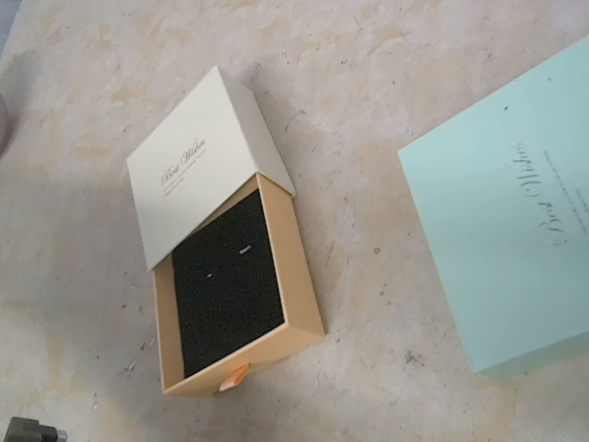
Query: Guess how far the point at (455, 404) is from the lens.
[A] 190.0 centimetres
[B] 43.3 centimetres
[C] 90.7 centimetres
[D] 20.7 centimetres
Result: [D] 20.7 centimetres
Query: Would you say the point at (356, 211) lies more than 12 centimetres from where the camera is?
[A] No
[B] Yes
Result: [B] Yes
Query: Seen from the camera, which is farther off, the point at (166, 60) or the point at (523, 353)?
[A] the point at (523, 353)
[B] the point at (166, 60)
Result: [B] the point at (166, 60)
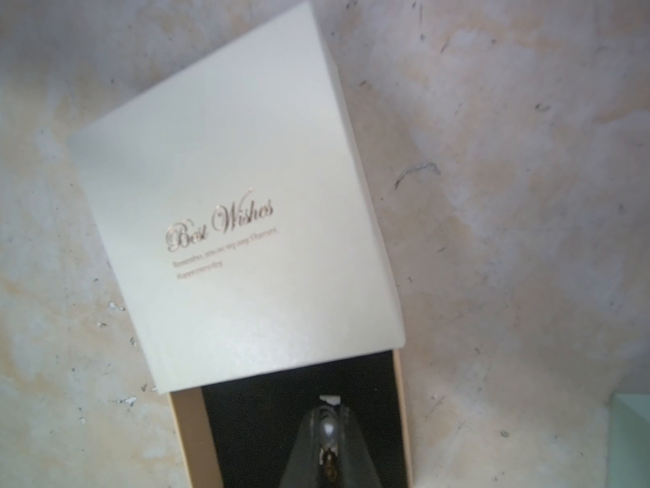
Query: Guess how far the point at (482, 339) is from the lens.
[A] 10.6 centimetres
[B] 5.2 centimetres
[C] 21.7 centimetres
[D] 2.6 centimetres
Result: [A] 10.6 centimetres
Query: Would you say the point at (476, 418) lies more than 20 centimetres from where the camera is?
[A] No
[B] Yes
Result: [A] No
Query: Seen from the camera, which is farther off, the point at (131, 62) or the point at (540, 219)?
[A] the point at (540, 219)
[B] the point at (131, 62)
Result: [B] the point at (131, 62)
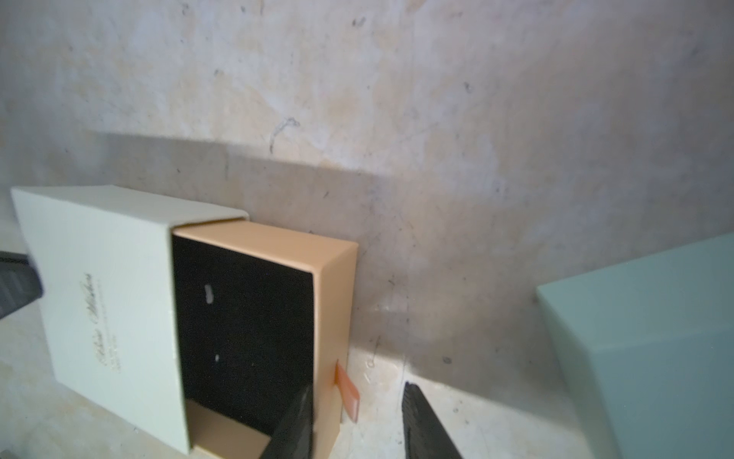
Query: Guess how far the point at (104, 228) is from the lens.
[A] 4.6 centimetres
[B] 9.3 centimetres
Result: [B] 9.3 centimetres
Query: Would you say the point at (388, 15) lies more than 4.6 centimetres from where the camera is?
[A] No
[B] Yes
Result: [B] Yes
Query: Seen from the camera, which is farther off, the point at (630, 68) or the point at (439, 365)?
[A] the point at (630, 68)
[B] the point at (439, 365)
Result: [B] the point at (439, 365)
